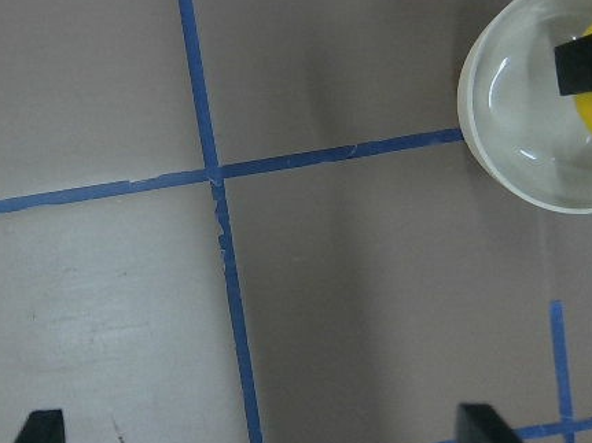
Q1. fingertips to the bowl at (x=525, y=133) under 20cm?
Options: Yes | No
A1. No

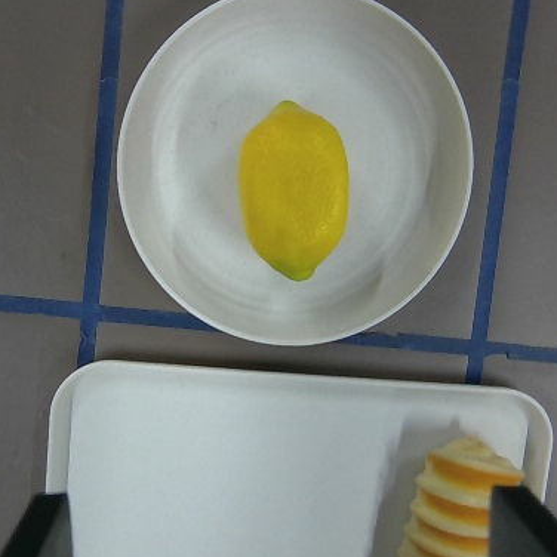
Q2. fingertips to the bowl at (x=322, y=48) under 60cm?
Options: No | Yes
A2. Yes

